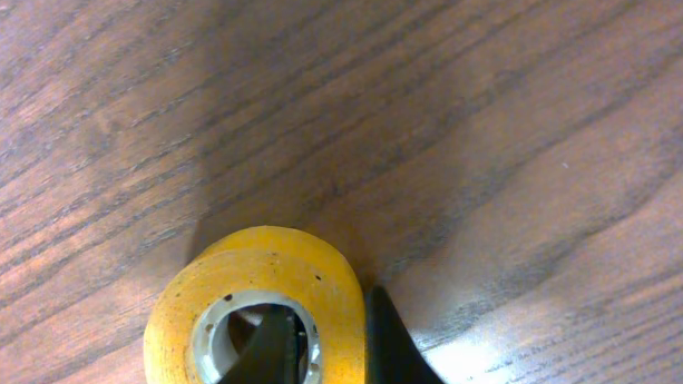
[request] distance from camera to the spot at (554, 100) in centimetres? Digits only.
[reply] 8.7
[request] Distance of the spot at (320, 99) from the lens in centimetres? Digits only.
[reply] 8.9
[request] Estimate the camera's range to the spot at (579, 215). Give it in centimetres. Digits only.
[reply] 9.2
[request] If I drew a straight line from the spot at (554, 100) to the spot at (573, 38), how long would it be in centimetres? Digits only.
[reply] 1.4
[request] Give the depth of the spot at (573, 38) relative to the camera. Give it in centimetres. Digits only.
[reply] 8.4
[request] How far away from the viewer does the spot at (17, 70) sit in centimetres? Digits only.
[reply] 9.2
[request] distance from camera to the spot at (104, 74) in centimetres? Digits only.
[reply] 9.1
